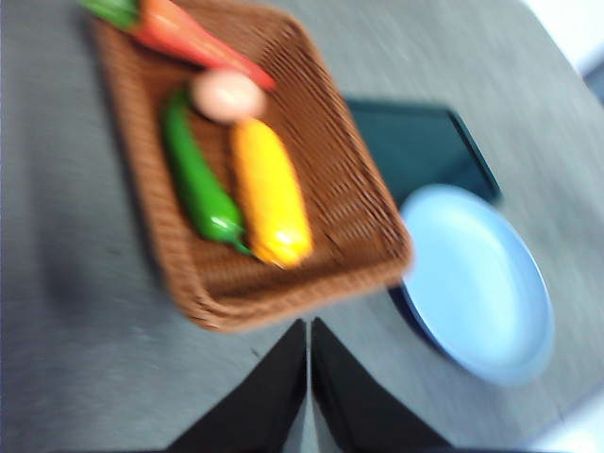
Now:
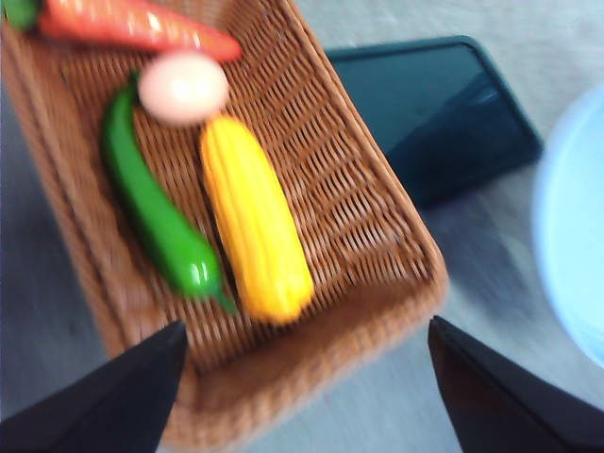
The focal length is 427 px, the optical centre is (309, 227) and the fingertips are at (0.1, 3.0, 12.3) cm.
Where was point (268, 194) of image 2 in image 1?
[282, 175]
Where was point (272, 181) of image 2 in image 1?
[286, 168]
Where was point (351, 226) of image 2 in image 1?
[344, 217]
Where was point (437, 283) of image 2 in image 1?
[406, 257]
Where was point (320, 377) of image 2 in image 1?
[313, 298]
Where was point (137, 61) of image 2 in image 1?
[191, 74]
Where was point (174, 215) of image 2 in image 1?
[210, 178]
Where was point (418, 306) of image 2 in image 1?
[389, 268]
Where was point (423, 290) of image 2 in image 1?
[394, 260]
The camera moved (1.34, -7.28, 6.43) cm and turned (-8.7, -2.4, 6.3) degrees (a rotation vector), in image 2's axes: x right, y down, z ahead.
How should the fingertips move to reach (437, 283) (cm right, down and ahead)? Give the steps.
Match in image 1: (406, 257)
Lens distortion: small
Without the rotation = (406, 257) rotated by (8.7, 2.4, -6.3) degrees = (424, 180)
Shift in y = 180 - 283 = -103 px
Pixels from centre = 180 - 227 = -47 px
Depth = (focal length × move down - pixels from centre × move ahead) / shift = (427 × (-7.28) - (-47) × 6.43) / (-103) = (-3108.56 - (-302.21)) / (-103) = -2806.35 / (-103) = 27.2 cm
Right of the camera = (x - centre x) × depth / focal length = (437 - 309) × 27.2 / 427 = 8.2 cm
Down from the camera = (y - centre y) × depth / focal length = (283 - 227) × 27.2 / 427 = 3.6 cm
Offset = (right, down, depth) - fingertips = (8.2, 3.6, 27.2) - (0.1, 3.0, 12.3) = (8.1, 0.6, 14.9) cm
Between the fingers? no
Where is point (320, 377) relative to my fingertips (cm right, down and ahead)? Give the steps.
Match in image 1: (313, 298)
Lens distortion: small
Without the rotation = (313, 298) rotated by (8.7, 2.4, -6.3) degrees = (335, 231)
Shift in y = 231 - 377 = -146 px
Pixels from centre = 231 - 227 = 4 px
Depth = (focal length × move down - pixels from centre × move ahead) / shift = (427 × (-7.28) - 4 × 6.43) / (-146) = (-3108.56 - 25.72) / (-146) = -3134.28 / (-146) = 21.5 cm
Right of the camera = (x - centre x) × depth / focal length = (320 - 309) × 21.5 / 427 = 0.6 cm
Down from the camera = (y - centre y) × depth / focal length = (377 - 227) × 21.5 / 427 = 7.6 cm
Offset = (right, down, depth) - fingertips = (0.6, 7.6, 21.5) - (0.1, 3.0, 12.3) = (0.5, 4.6, 9.2) cm
Between the fingers? no
